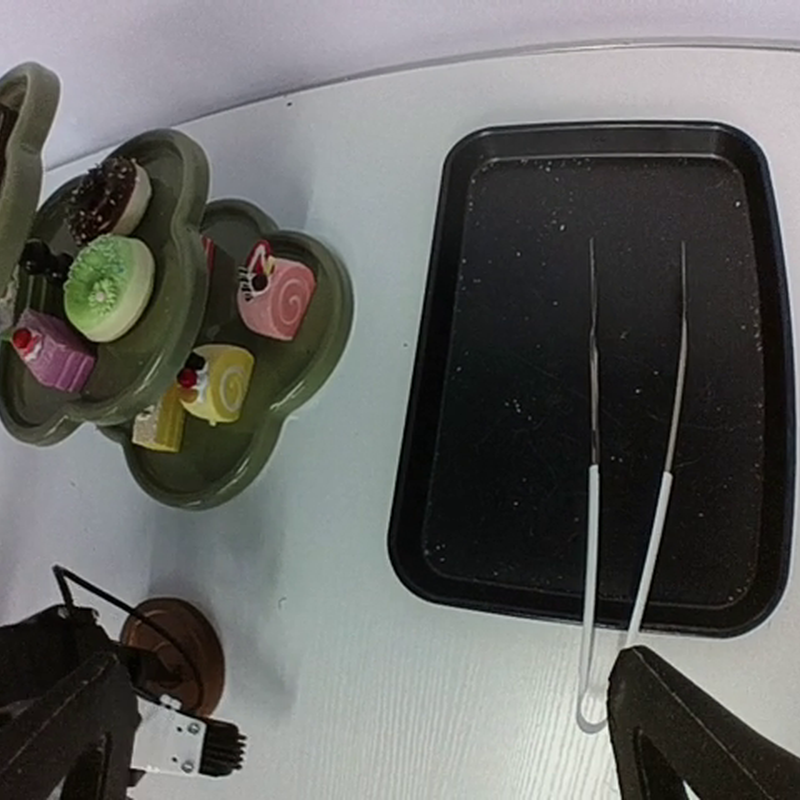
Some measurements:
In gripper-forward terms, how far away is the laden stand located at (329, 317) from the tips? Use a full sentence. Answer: Ignoring sideways offset, the laden stand located at (329, 317) is ahead of the fingertips along the gripper's pointing direction by 34.8 cm.
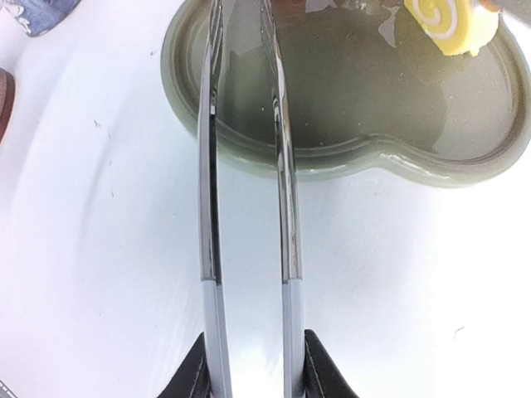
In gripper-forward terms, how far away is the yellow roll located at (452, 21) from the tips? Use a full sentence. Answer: Ignoring sideways offset, the yellow roll located at (452, 21) is ahead of the fingertips along the gripper's pointing direction by 7.9 cm.
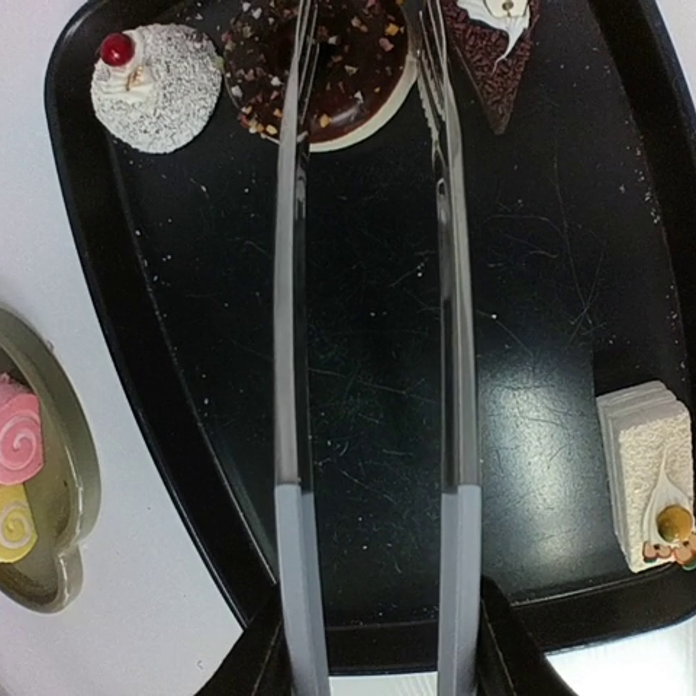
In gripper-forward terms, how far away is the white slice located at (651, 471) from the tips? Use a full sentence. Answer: Ignoring sideways offset, the white slice located at (651, 471) is ahead of the fingertips along the gripper's pointing direction by 5.6 cm.
